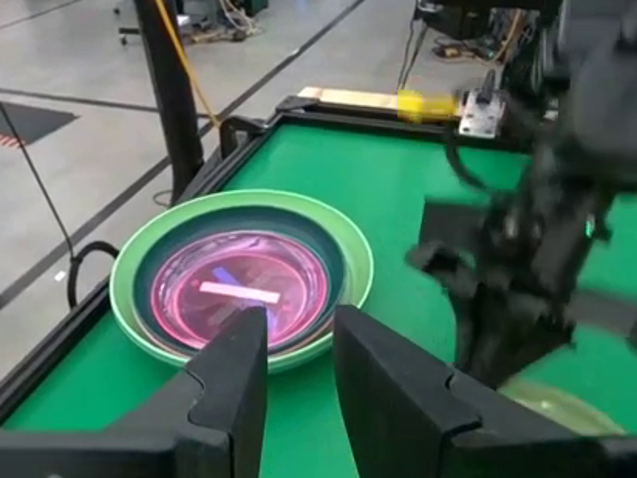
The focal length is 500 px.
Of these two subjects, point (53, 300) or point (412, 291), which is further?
point (53, 300)

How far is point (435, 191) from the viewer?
26.94 inches

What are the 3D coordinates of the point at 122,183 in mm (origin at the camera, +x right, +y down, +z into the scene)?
(-976, -278, 2401)

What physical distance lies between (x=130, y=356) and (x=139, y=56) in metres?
4.18

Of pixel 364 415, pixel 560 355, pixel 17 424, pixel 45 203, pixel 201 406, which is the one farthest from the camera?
pixel 45 203

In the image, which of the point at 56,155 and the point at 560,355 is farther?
the point at 56,155

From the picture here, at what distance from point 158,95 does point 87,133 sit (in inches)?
55.26

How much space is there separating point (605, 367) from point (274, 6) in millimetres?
5343

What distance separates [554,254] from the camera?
1.001 ft

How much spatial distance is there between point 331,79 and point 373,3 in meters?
2.16

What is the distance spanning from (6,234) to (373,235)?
205.5cm

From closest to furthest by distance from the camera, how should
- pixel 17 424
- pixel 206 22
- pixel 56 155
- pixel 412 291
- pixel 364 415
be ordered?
1. pixel 364 415
2. pixel 17 424
3. pixel 412 291
4. pixel 56 155
5. pixel 206 22

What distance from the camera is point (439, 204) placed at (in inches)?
13.00

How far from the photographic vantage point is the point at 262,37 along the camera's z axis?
424.8 centimetres

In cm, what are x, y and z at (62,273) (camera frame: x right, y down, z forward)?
(-100.2, 13.3, 184.6)

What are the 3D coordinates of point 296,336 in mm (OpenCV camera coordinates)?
(-20, 82, 420)

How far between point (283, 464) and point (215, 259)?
0.21m

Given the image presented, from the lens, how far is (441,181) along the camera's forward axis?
70.2 cm

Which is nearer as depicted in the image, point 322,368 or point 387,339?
point 387,339

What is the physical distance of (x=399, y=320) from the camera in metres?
0.49

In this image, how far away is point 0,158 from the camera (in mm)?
2638

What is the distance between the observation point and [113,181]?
241.7cm

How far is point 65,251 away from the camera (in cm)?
195.7
